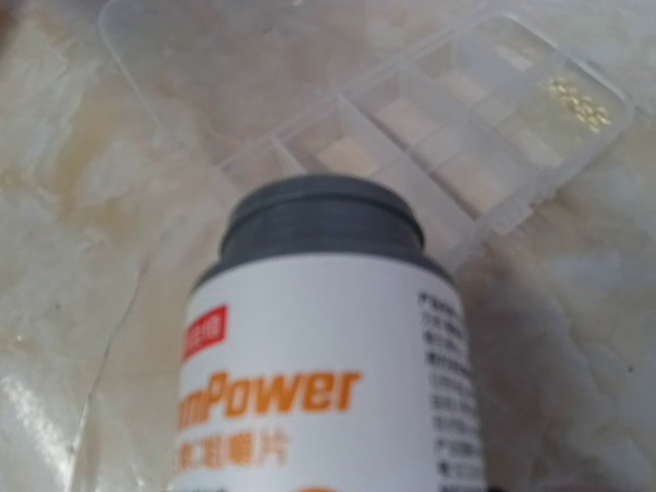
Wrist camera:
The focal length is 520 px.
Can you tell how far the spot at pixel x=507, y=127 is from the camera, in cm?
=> Its depth is about 17.0 cm.
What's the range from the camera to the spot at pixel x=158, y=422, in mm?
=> 139 mm, roughly.
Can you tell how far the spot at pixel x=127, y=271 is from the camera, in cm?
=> 16.2 cm, roughly.
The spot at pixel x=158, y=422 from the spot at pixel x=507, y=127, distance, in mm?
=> My estimate is 145 mm.
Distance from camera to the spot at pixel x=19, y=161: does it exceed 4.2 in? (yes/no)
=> Yes.
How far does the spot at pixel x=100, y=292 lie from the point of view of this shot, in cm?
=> Estimated at 16.0 cm.
